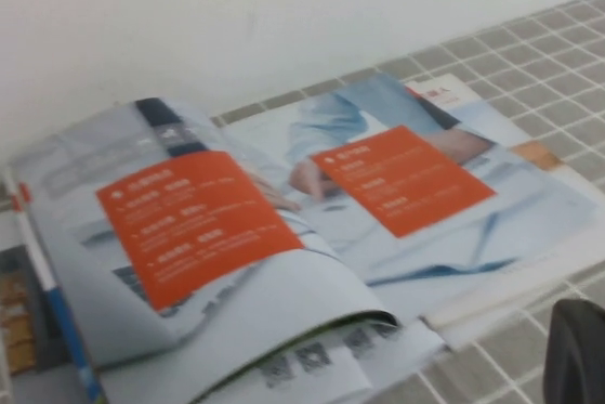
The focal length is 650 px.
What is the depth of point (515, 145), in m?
0.60
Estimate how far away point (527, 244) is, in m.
0.50
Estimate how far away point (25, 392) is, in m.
0.42
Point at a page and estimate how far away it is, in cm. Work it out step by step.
Location: (196, 227)
Opposite edges: (66, 298), (286, 199)
Size in the image = √((286 - 66)² + (298 - 199)²) = 241 px
Actual size ≈ 16.5 cm
Distance from the camera = focal length × actual size / size in the image = 650 × 16.5 / 241 = 44.5 cm
